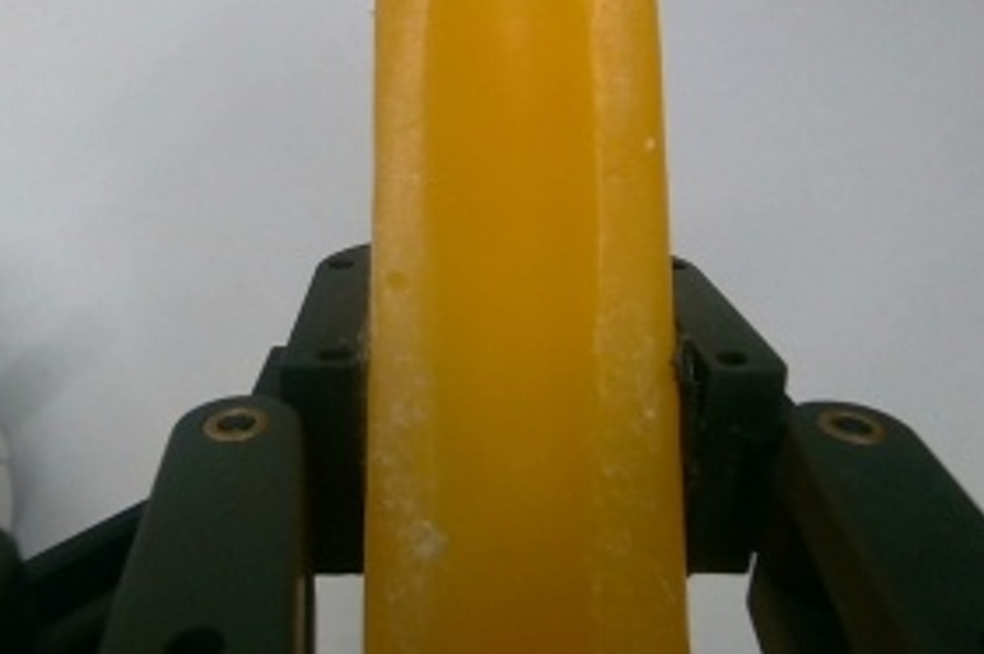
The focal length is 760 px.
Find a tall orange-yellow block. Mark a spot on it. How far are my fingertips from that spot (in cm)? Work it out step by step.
Where the fingertips would meet: pixel (485, 292), depth ≈ 10.8 cm
Tall orange-yellow block: pixel (527, 634), depth ≈ 7.4 cm
Ahead = object depth − fingertip depth = 7.4 − 10.8 = -3.4 cm
Right of the fingertips ≈ 0.3 cm
Down from the fingertips ≈ 3.5 cm
Total distance = √(ahead² + right² + down²) = √((-3.4)² + 0.3² + 3.5²) = 4.9 cm
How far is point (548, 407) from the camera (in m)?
0.079
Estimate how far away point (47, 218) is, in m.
0.250
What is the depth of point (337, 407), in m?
0.082
